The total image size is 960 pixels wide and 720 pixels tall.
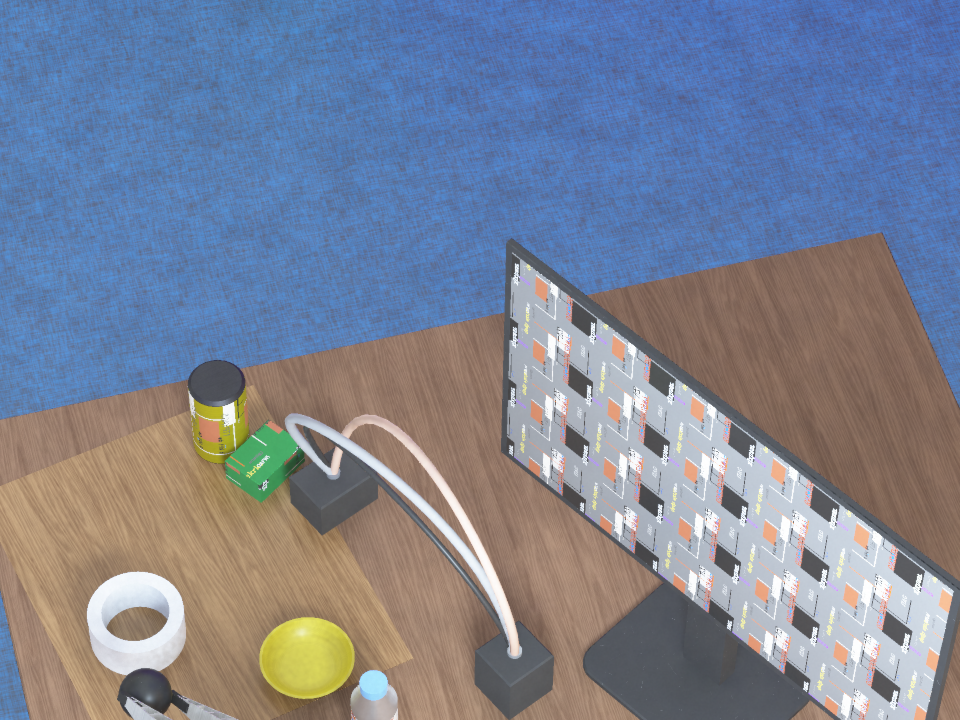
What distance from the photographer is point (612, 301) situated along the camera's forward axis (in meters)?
4.15

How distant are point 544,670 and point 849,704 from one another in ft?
1.19

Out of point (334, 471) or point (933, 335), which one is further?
point (933, 335)

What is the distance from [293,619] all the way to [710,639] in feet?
1.54

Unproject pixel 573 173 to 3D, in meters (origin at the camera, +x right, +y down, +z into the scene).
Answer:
(0.145, -0.290, 5.333)

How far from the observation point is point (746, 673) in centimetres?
382.4

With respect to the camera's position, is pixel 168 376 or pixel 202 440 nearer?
pixel 202 440

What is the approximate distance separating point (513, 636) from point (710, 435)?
35.7 centimetres

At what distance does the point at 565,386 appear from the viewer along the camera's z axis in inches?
143.11

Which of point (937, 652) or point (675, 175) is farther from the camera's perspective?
point (675, 175)

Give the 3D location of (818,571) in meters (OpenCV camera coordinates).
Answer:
(0.343, 0.214, 3.472)

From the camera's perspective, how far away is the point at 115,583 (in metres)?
3.84

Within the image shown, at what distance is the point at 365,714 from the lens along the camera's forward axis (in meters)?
3.70

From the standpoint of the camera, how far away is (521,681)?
3.75 metres

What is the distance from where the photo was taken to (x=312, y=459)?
153.22 inches

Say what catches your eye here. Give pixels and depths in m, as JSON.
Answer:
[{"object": "can", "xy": [218, 409], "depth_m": 3.907}]

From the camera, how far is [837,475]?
4.00 m

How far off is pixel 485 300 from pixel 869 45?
2.647 ft
